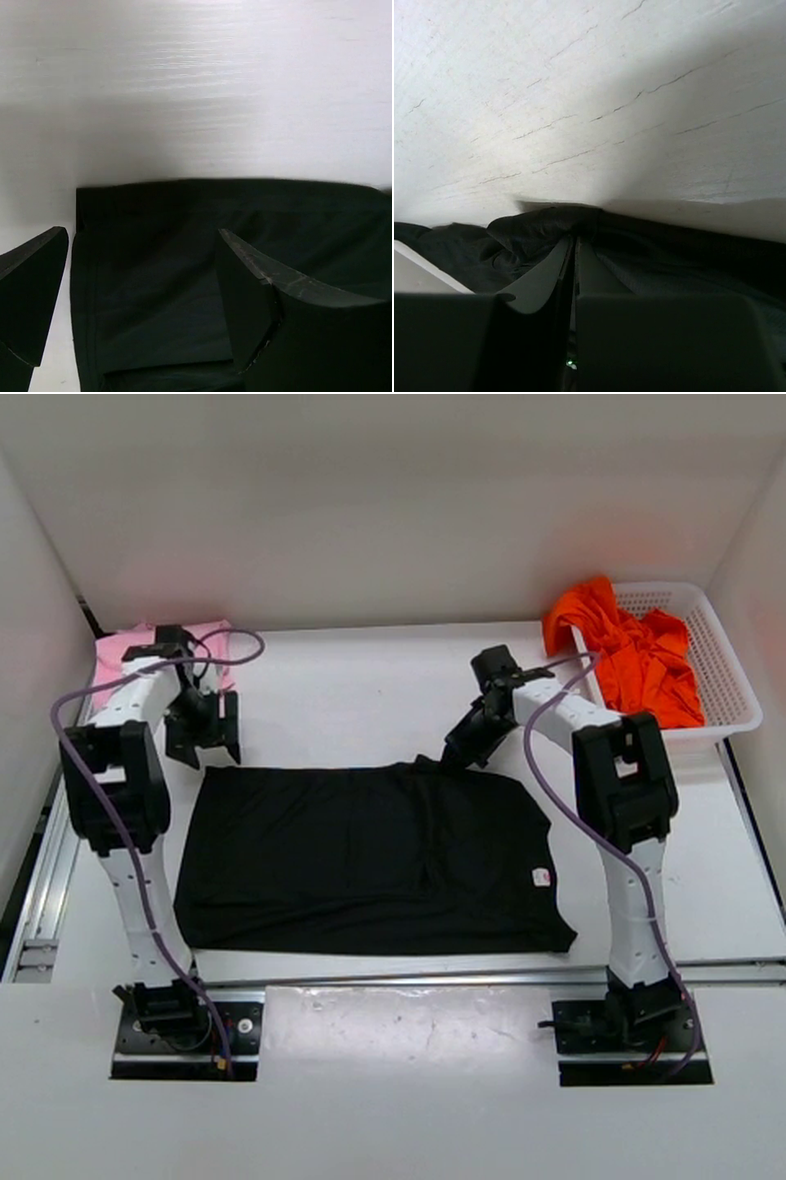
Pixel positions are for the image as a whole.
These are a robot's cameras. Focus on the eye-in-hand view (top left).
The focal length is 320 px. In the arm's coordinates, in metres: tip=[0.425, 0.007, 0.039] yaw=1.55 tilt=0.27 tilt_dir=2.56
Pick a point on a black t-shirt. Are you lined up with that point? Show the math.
Black t-shirt: at (155, 277)
Where the gripper would land: (133, 198)
Gap right in the picture ≈ 0.012 m
Gap up in the picture ≈ -0.069 m
Picture right, in the arm's axes = (cos(yaw), sin(yaw)) = (cos(1.55), sin(1.55)) = (0.021, 1.000)
Picture up, in the arm's axes = (-sin(yaw), cos(yaw)) = (-1.000, 0.021)
Move = gap right * picture right + gap up * picture up = 0.012 * (0.021, 1.000) + (-0.069) * (-1.000, 0.021) = (0.069, 0.011) m
New position = tip + move = (0.425, 0.007) + (0.069, 0.011) = (0.494, 0.018) m
Distance to move = sqrt(0.069^2 + 0.011^2) = 0.070 m
Lined up (within 0.02 m)? 0.070 >= 0.02, so no
